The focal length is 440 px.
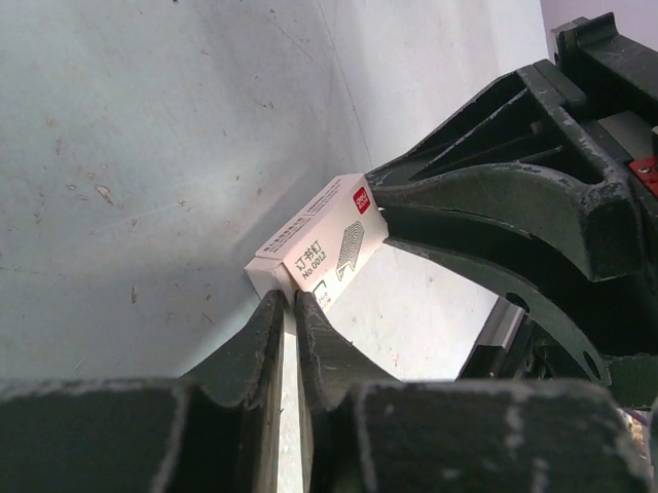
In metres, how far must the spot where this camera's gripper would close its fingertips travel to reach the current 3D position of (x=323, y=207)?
0.037

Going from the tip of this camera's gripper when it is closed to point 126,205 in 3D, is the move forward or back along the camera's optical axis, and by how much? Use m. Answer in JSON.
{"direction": "back", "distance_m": 0.031}

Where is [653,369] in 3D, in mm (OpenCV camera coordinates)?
(78, 30, 113)

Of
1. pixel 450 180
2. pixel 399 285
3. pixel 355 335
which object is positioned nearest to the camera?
pixel 450 180

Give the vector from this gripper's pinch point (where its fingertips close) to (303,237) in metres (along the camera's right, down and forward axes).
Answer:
(0.005, -0.021, 0.001)

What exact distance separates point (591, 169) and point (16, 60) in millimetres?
134

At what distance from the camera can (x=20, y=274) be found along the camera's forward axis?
0.096 m

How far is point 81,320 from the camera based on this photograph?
4.21 inches

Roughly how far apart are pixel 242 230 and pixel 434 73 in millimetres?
192

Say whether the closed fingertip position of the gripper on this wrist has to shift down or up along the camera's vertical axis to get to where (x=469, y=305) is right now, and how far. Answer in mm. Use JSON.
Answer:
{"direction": "down", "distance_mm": 22}

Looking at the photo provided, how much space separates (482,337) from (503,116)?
0.252 meters

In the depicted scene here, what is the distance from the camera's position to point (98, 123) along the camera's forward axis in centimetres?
11.2

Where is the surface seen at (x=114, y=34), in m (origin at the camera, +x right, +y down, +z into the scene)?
(-0.059, -0.059, 0.117)

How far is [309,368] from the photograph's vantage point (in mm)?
84

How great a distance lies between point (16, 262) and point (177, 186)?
0.160ft

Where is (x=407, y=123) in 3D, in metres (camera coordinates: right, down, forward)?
(0.043, -0.068, 0.250)

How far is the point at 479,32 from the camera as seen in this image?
1.151ft

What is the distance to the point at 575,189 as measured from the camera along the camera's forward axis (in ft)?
0.316

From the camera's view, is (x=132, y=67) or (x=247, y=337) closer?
(x=247, y=337)

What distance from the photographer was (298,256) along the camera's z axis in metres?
0.148

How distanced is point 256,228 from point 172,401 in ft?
0.413

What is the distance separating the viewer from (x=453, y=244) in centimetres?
16.6

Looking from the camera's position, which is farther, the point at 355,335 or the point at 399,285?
the point at 399,285

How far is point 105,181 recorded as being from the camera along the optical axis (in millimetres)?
113

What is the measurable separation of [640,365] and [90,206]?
0.469 ft

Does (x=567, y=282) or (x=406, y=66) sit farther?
(x=406, y=66)

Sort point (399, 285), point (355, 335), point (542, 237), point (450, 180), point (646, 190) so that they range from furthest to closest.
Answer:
point (399, 285), point (355, 335), point (450, 180), point (542, 237), point (646, 190)
